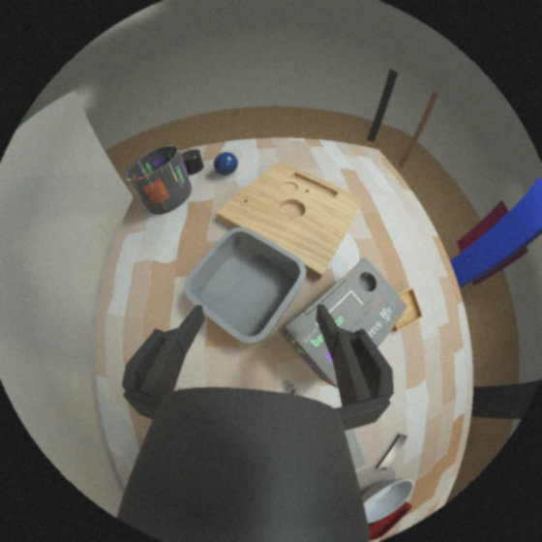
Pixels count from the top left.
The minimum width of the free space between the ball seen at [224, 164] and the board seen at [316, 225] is 6.1 cm.
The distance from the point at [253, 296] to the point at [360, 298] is 14.4 cm.
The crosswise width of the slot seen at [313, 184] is 2.5 cm.
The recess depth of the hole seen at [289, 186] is 0.5 cm.
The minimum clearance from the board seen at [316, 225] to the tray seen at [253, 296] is 1.1 cm.
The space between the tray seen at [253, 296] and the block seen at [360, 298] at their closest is 1.1 cm.
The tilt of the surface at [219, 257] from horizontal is 90 degrees.
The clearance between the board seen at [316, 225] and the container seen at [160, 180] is 10.4 cm.
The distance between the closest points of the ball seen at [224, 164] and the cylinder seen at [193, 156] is 4.9 cm.
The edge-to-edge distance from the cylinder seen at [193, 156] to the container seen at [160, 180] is 1.6 cm.
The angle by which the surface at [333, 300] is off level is 0 degrees.
